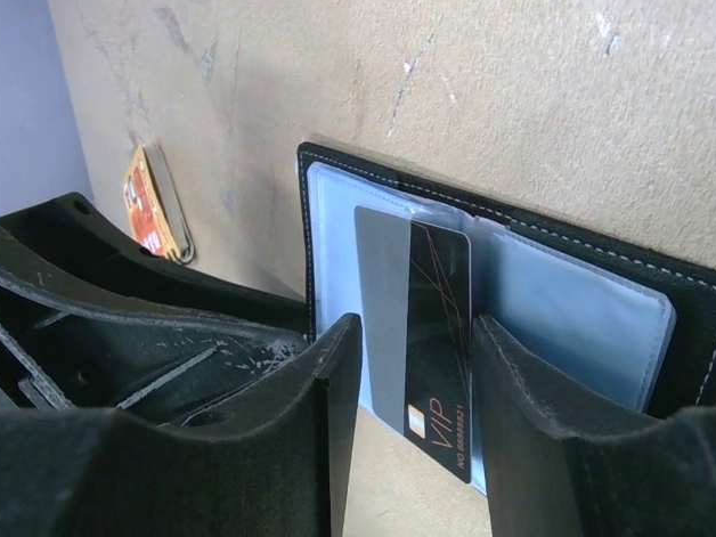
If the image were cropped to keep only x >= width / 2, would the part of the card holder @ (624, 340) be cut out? No
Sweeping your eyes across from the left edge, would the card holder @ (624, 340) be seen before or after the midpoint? After
